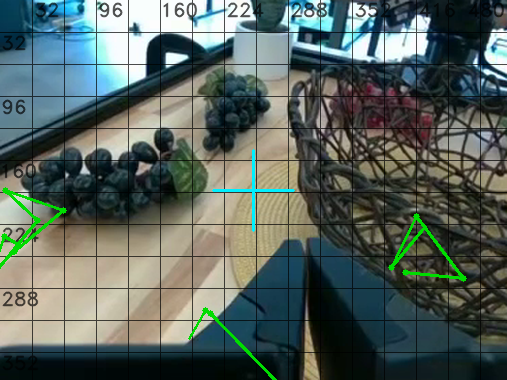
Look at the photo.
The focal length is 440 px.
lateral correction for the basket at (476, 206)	Right.
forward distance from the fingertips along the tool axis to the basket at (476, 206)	29.6 centimetres.
